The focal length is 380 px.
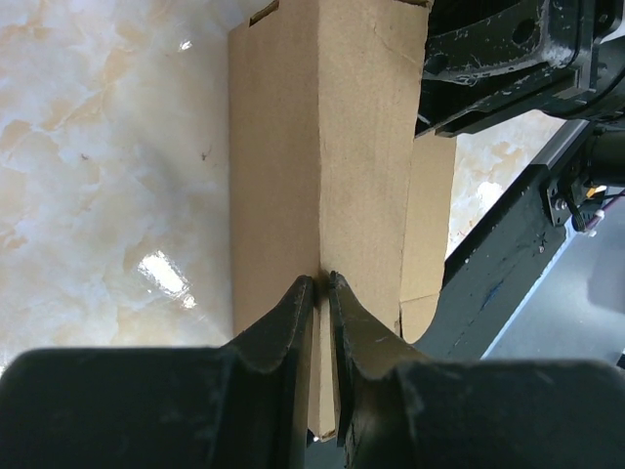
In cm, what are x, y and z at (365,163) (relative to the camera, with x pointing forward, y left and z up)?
(14.6, -1.8, 2.7)

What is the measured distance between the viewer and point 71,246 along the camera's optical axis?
6.83 inches

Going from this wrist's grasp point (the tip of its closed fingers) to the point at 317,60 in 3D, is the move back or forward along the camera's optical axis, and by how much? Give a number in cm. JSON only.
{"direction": "back", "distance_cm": 2.0}

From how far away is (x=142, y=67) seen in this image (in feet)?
0.57

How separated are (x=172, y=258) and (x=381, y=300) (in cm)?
11.2

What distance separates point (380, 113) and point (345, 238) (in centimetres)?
4.9

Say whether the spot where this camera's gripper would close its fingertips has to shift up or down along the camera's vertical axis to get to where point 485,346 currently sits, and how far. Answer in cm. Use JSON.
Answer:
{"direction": "down", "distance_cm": 9.9}

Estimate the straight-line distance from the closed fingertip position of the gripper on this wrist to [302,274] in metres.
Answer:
0.01

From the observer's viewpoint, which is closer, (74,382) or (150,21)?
(74,382)

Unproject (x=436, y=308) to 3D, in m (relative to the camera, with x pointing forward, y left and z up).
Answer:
(0.323, -0.101, -0.062)

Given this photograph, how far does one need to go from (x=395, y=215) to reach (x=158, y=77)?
0.419 ft

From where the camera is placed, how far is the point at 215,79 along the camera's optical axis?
194mm

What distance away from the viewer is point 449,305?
354 millimetres

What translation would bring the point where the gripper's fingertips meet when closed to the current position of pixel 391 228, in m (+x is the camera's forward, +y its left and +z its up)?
(0.008, -0.029, 0.022)

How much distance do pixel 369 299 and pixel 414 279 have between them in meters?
0.15

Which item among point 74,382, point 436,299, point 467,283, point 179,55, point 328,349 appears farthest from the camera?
point 467,283

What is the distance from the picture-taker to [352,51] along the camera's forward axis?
133 millimetres

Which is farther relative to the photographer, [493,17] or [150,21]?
[150,21]

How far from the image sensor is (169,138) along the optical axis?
0.19 meters

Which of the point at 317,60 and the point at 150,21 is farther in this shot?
the point at 150,21

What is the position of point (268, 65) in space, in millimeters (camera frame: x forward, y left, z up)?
(158, 21, 70)

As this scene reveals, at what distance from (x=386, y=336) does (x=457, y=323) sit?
310mm

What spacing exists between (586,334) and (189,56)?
664 mm

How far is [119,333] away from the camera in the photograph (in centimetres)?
19.4

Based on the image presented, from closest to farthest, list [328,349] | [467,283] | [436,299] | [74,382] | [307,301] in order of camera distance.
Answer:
[74,382], [307,301], [328,349], [436,299], [467,283]

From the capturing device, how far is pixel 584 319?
56.0 centimetres

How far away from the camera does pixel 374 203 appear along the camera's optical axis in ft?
0.49
